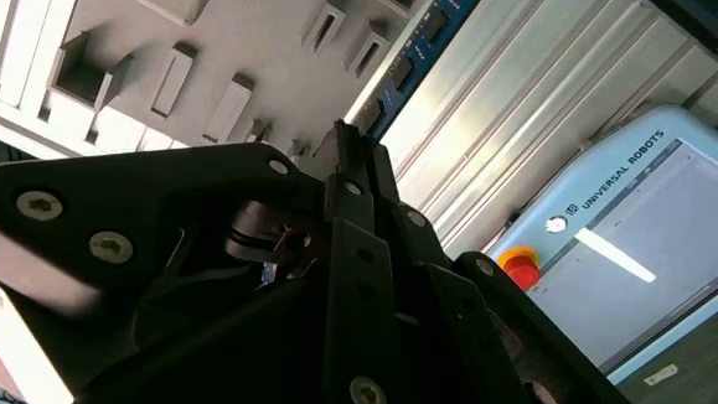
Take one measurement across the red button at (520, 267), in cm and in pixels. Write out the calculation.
True size: about 3.0 cm
Opposite edges: (510, 257), (536, 283)
Size in pixels = sqrt((536 - 510)^2 + (283 - 257)^2) = 37 px
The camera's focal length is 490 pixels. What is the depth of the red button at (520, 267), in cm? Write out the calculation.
Distance from the camera = focal length * true size / size in pixels = 490 * 3.0 / 37 = 39.7 cm
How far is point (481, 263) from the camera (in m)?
0.13
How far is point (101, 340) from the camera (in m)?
0.07
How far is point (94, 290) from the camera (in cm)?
6.8
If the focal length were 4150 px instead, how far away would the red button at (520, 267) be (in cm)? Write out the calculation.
Distance from the camera = focal length * true size / size in pixels = 4150 * 3.0 / 37 = 336.5 cm
